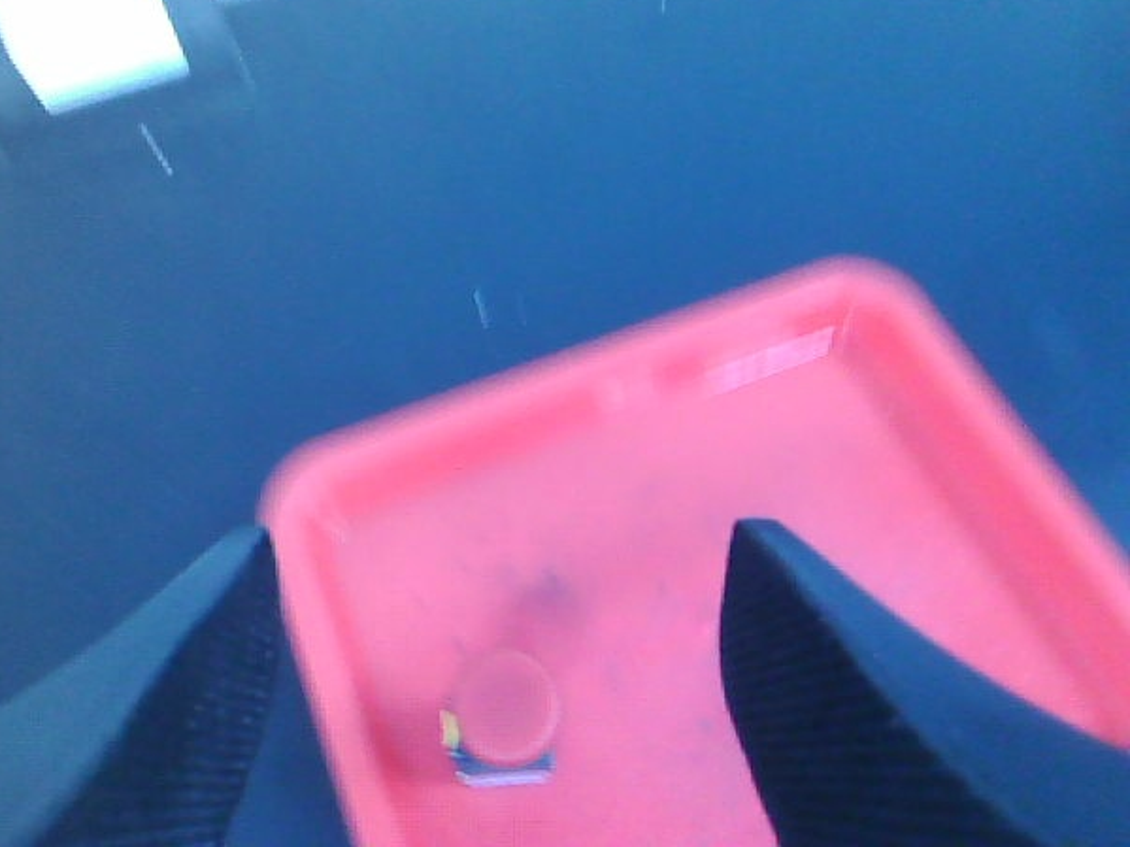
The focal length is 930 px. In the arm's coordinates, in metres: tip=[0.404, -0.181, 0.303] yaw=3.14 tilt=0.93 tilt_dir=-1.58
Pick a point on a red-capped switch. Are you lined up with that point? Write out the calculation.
Red-capped switch: pixel (504, 715)
Where the gripper would land if it went straight down: (479, 817)
Offset right in the picture ≈ 0.008 m
Offset up in the picture ≈ 0.025 m
Picture right, in the arm's axes = (cos(yaw), sin(yaw)) = (cos(3.14), sin(3.14)) = (-1.000, 0.002)
Picture up, in the arm's axes = (-sin(yaw), cos(yaw)) = (-0.002, -1.000)
Move = offset right × picture right + offset up × picture up = 0.008 × (-1.000, 0.002) + 0.025 × (-0.002, -1.000) = (-0.008, -0.025) m
Goal = tip + move = (0.404, -0.181) + (-0.008, -0.025) = (0.396, -0.206) m
Distance to move = √((-0.008)² + (-0.025)²) = 0.026 m
Lined up (within 0.02 m)? 0.026 ≥ 0.02, so no
